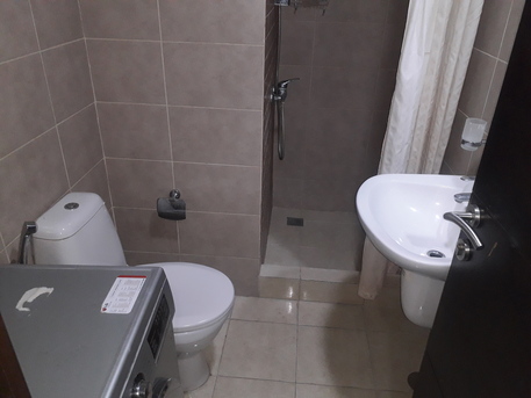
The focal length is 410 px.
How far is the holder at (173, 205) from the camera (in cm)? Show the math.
Edge pixels: (173, 189), (173, 220)
True span ≈ 14.5 cm
Span in the image = 220 − 189 = 31 px
Distance from the camera = focal length × true span / span in the image = 410 × 14.5 / 31 = 191.8 cm
